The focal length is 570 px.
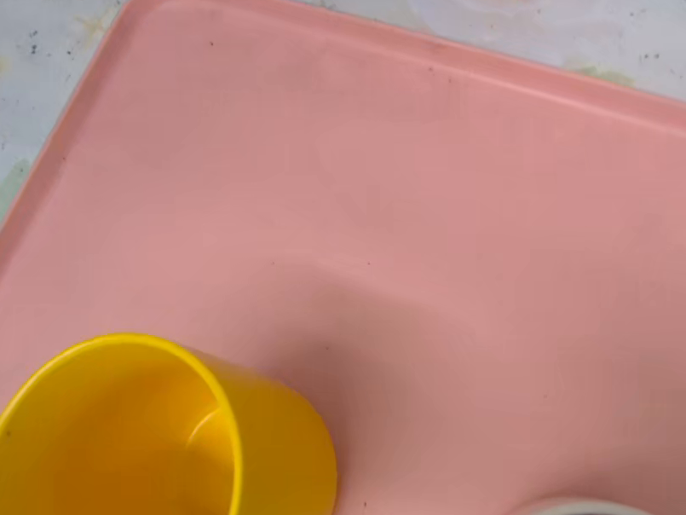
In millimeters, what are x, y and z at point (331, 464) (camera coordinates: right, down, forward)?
(-3, 80, 236)

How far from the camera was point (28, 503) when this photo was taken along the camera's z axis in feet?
0.622

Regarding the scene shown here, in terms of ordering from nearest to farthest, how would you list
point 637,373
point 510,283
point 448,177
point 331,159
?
point 637,373, point 510,283, point 448,177, point 331,159

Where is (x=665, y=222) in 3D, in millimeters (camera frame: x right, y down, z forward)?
(143, -14, 234)

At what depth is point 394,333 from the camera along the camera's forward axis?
0.832 feet

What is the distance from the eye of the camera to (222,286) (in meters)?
0.285

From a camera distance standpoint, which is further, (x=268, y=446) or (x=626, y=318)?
(x=626, y=318)

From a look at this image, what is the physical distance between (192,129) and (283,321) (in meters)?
0.114

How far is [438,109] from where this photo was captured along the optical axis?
0.931 feet

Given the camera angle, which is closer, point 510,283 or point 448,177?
point 510,283

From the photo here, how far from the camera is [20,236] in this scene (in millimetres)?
327

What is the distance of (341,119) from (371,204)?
4.7 centimetres

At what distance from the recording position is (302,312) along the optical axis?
269 mm

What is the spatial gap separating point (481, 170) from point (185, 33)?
184mm

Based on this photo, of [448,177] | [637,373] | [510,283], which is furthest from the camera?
[448,177]

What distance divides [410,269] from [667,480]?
135 millimetres

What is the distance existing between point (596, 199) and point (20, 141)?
30.9cm

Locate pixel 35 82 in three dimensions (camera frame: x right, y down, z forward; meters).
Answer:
(-0.169, -0.091, 0.364)

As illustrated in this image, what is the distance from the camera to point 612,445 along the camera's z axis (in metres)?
0.213

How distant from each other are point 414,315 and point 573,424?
0.264 ft

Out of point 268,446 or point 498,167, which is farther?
point 498,167

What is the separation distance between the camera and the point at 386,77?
29.8cm

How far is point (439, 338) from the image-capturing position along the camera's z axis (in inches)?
9.73
